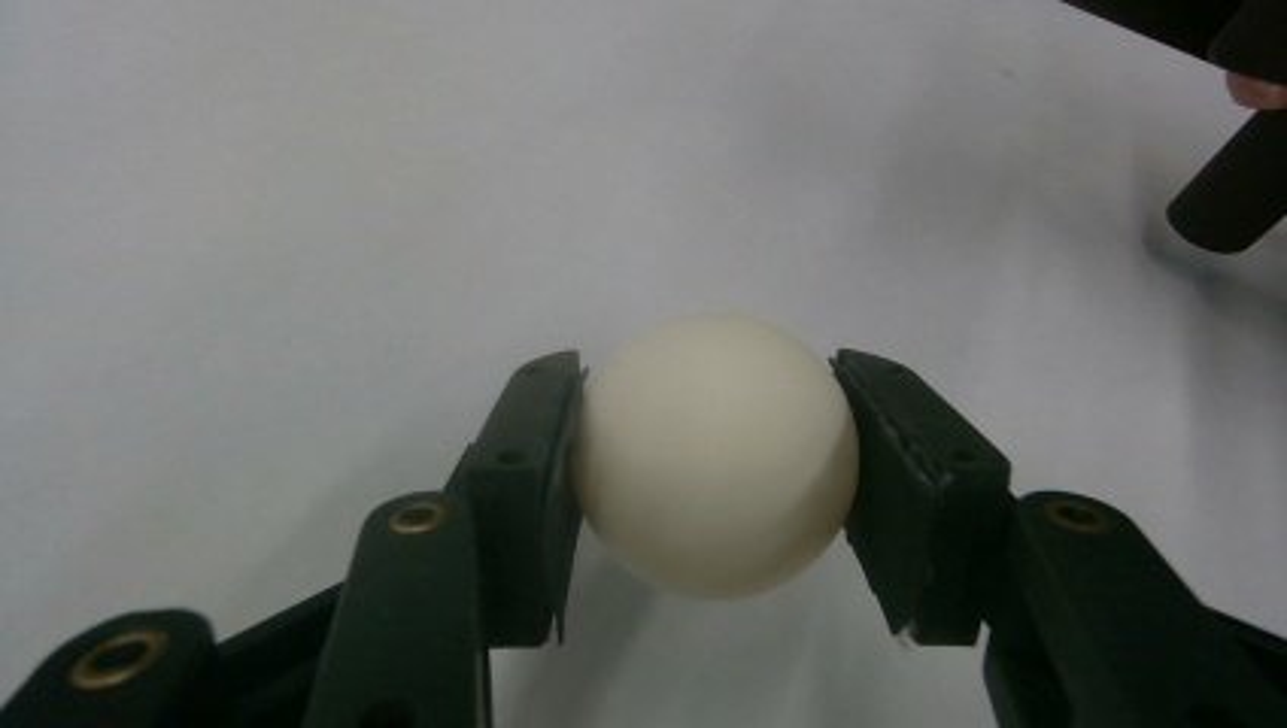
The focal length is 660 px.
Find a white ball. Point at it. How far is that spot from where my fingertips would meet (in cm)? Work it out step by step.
Where the fingertips would meet: pixel (699, 408), depth ≈ 11.4 cm
White ball: pixel (717, 435), depth ≈ 6.9 cm
Ahead = object depth − fingertip depth = 6.9 − 11.4 = -4.5 cm
Right of the fingertips ≈ -0.2 cm
Down from the fingertips ≈ 0.0 cm
Total distance = √(ahead² + right² + down²) = √((-4.5)² + (-0.2)² + 0.0²) = 4.5 cm
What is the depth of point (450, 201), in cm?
17.5
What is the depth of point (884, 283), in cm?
18.7
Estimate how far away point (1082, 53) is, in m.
0.29
